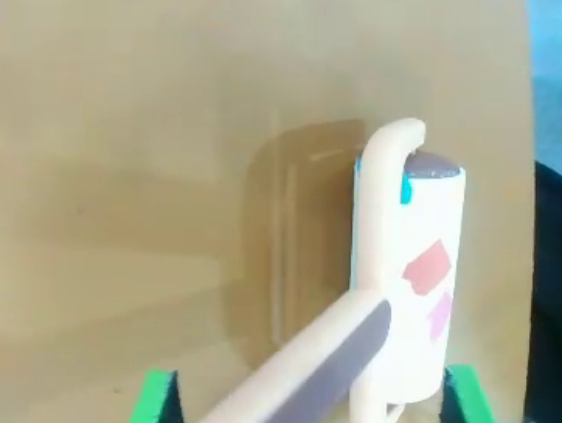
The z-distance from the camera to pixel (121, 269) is 19.5 cm.
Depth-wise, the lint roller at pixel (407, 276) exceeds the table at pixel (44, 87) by 3.9 cm.
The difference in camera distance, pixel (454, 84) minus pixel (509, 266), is -6.1 cm.
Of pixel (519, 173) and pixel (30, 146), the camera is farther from pixel (519, 173).
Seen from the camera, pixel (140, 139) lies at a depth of 18.7 cm.
